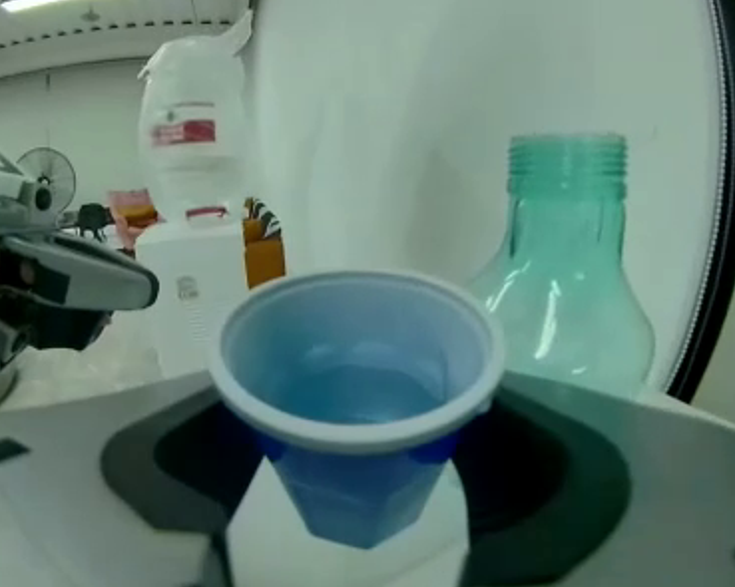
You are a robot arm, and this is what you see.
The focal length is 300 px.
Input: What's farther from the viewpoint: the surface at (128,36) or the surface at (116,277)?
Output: surface at (128,36)
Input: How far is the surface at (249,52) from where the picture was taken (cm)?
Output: 265.3
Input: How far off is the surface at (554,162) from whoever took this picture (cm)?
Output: 12.4
